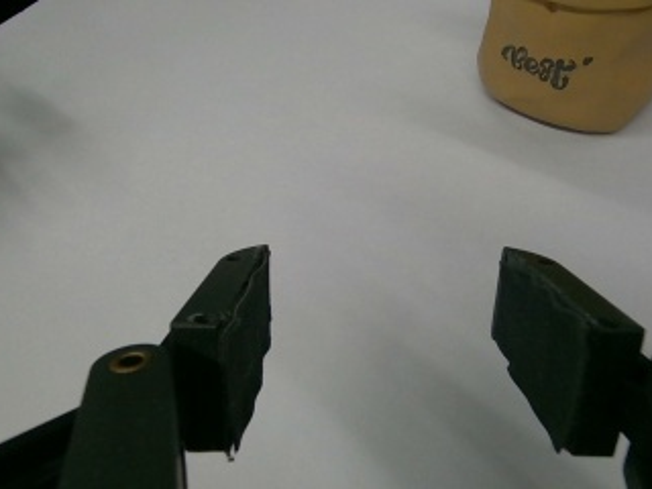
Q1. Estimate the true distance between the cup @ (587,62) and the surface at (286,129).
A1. About 14.8 cm.

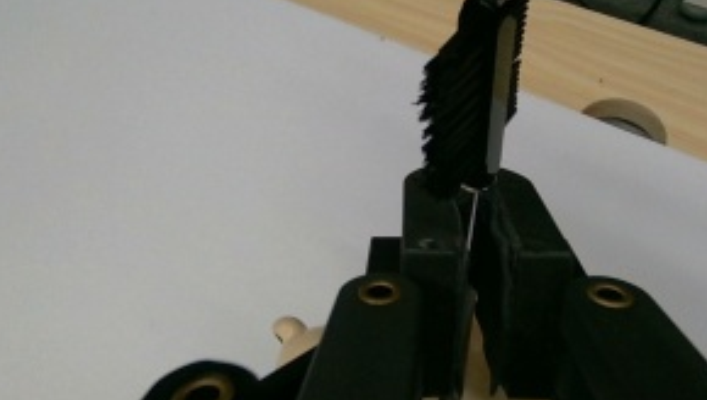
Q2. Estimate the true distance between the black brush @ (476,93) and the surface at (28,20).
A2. About 42.0 cm.

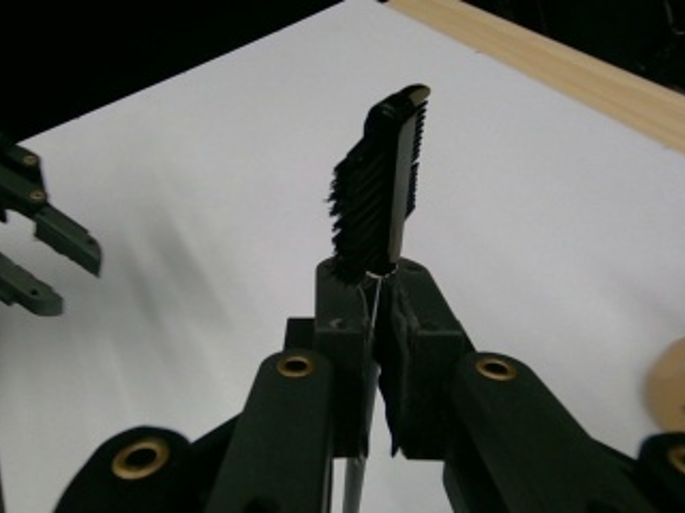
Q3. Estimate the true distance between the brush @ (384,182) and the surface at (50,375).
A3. About 31.0 cm.

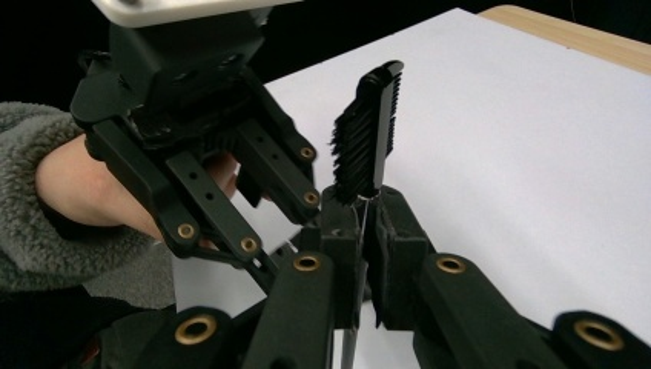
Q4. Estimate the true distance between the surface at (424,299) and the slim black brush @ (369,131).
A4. About 4.0 cm.

